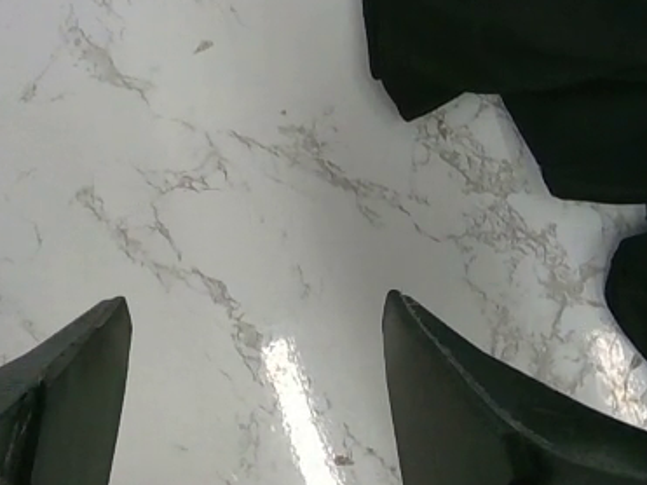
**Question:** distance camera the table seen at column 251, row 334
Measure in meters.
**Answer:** 0.39

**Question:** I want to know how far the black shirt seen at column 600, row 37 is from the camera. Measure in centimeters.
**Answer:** 36

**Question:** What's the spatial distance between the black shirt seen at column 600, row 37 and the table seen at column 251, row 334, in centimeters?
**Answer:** 24

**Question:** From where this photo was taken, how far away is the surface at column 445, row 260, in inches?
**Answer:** 15

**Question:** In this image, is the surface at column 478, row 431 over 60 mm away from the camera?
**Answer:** yes

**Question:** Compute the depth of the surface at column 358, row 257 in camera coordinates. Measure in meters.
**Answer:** 0.39

